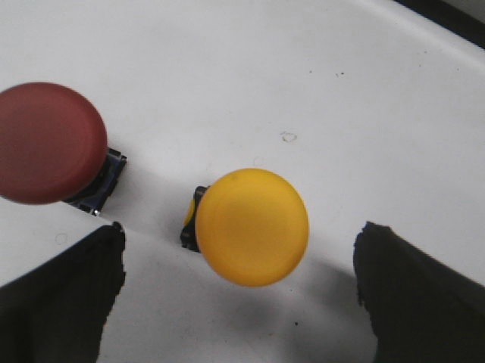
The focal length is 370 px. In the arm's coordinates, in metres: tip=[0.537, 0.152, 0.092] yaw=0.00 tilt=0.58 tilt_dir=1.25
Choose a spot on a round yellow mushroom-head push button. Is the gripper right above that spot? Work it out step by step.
Round yellow mushroom-head push button: pixel (251, 228)
Going straight down, the gripper lands at: (239, 271)
Error right in the image ≈ 0.003 m
Error up in the image ≈ 0.014 m
Image right, in the arm's axes = (cos(yaw), sin(yaw)) = (cos(0.00), sin(0.00)) = (1.000, 0.000)
Image up, in the arm's axes = (-sin(yaw), cos(yaw)) = (0.000, 1.000)
Move = error right · image right + error up · image up = 0.003 · (1.000, 0.000) + 0.014 · (0.000, 1.000) = (0.003, 0.014) m
Target = tip + move = (0.537, 0.152) + (0.003, 0.014) = (0.540, 0.166) m
Length of the move = √(0.003² + 0.014²) = 0.014 m
Lined up (within 0.02 m)? 0.014 < 0.02, so yes
